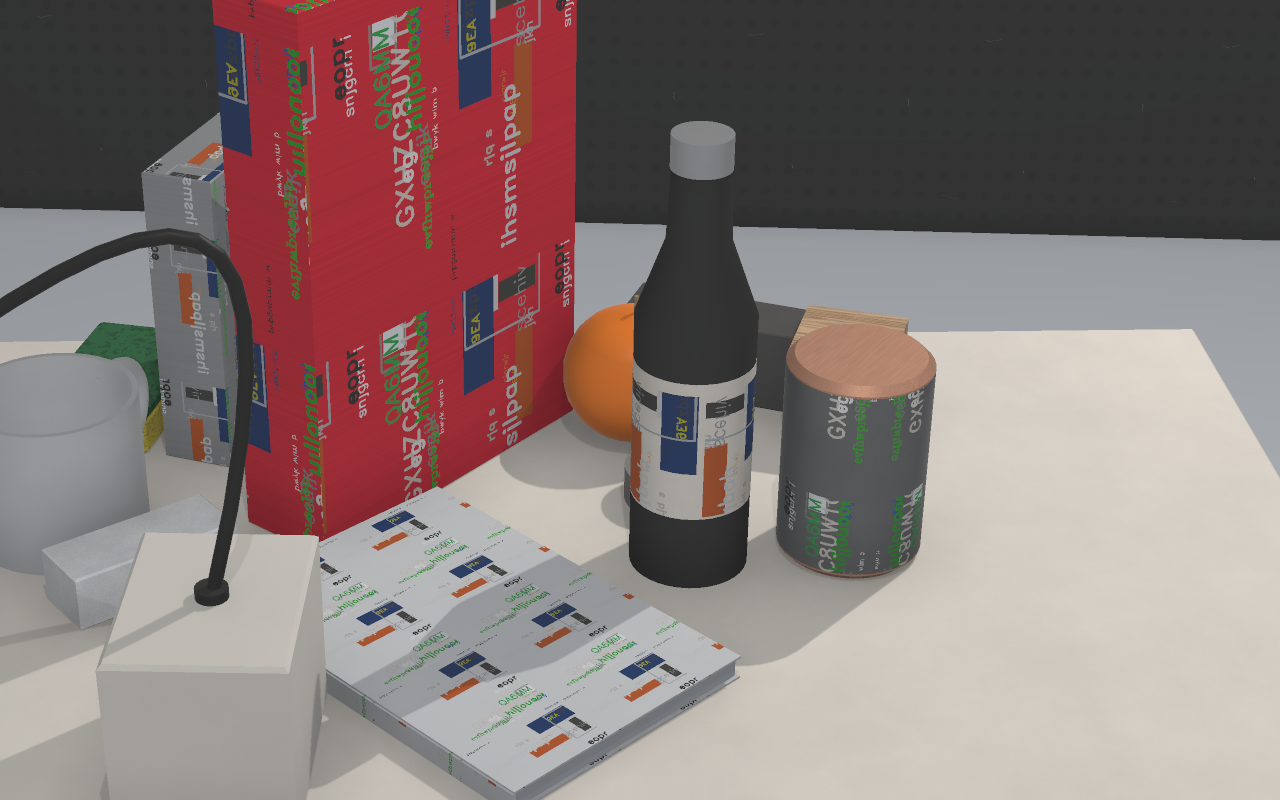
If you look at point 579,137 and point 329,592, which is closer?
point 329,592

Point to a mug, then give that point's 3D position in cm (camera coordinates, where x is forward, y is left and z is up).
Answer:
(73, 464), at (114.5, 27.5, -3.1)

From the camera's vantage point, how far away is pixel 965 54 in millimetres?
3619

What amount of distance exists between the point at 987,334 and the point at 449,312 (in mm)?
375

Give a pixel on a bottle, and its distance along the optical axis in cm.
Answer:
[694,378], 111.5 cm

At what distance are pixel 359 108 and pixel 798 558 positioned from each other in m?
0.314

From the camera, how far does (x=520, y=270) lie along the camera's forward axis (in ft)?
4.088

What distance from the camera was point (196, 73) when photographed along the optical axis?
3.655 meters

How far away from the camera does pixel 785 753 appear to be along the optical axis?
1.057 meters

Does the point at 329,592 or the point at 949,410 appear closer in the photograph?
the point at 329,592

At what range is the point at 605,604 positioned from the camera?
3.728ft

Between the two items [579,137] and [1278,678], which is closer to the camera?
[1278,678]

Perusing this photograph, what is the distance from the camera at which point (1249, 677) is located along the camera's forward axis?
111.6 cm

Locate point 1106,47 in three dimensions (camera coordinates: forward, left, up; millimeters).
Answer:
(3610, -714, 540)

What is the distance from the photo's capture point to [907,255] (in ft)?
12.088

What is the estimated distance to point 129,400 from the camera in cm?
116.7

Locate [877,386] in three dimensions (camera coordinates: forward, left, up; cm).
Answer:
(113.1, -11.4, 0.6)

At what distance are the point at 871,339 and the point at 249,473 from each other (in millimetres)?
323

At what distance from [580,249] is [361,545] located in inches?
99.21
